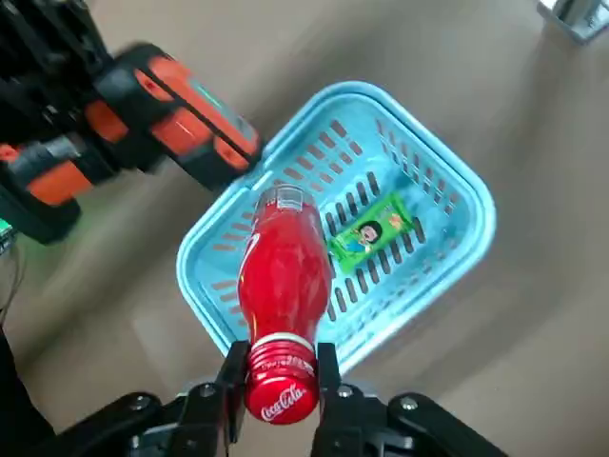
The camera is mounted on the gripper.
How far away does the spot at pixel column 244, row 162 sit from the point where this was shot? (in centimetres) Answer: 24.7
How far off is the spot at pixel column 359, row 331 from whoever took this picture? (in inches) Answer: 15.5
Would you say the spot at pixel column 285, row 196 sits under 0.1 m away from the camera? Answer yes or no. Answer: No
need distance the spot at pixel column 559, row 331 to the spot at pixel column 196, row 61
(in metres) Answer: 0.717
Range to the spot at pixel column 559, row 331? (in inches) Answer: 18.0
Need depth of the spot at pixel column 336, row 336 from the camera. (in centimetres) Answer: 55.0
